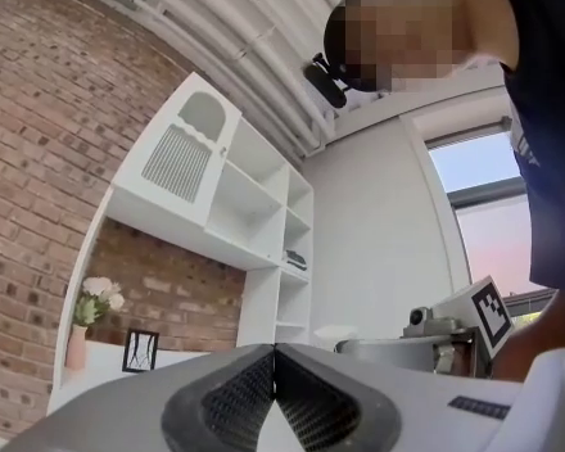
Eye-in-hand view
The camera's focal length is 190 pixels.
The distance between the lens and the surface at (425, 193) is 46.0 inches.
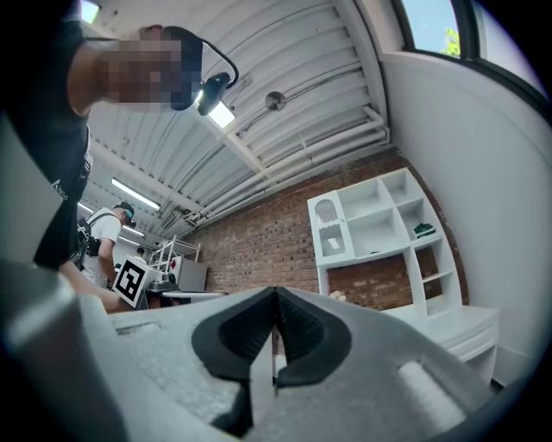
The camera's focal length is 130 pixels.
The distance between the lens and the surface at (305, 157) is 64.6 inches.
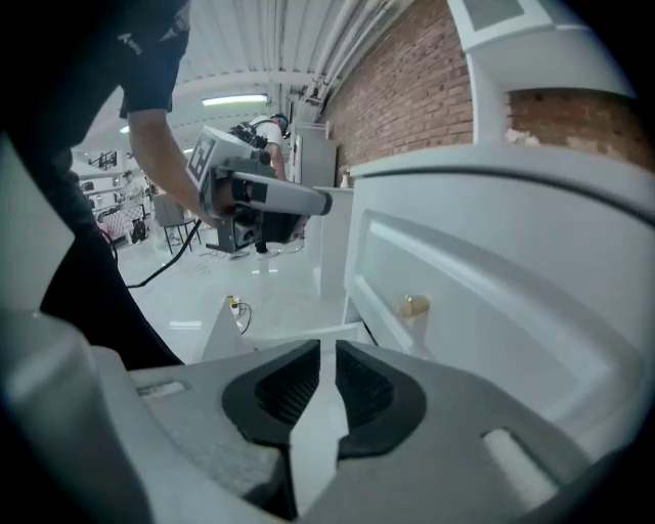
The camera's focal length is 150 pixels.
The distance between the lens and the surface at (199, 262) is 57.9 inches.
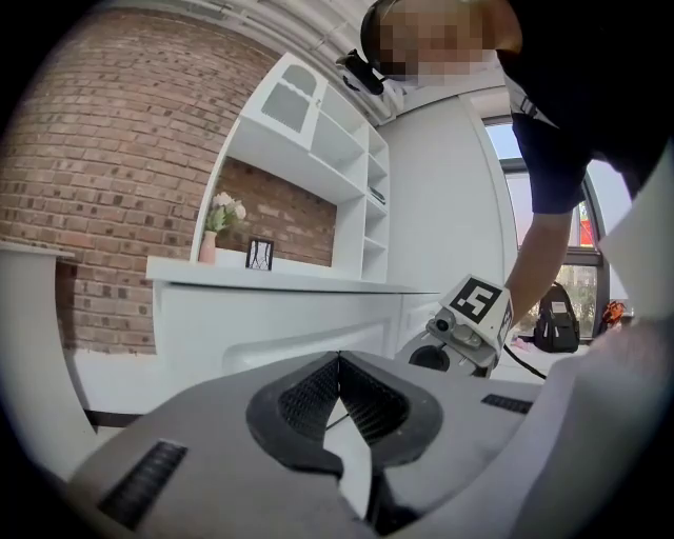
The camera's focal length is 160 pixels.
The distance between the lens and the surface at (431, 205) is 43.8 inches.
